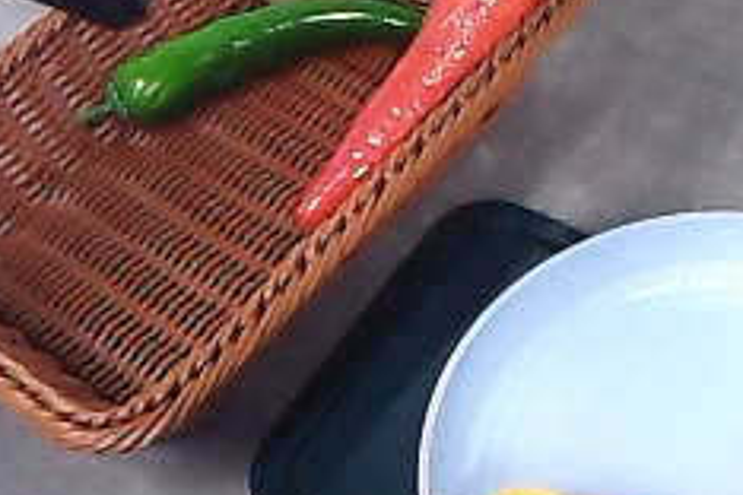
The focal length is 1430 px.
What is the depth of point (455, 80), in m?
0.552
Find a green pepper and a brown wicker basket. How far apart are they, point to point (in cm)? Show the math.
Green pepper: at (157, 84), depth ~ 59.9 cm
Brown wicker basket: at (100, 271), depth ~ 57.9 cm
Offset across the image ~ 8.0 cm
Depth offset = 59.9 - 57.9 = 2.0 cm
Distance = sqrt(offset across the image**2 + depth offset**2) = sqrt(8.0**2 + 2.0**2) = 8.2 cm
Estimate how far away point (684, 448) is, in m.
0.490
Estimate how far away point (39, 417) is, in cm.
47.2
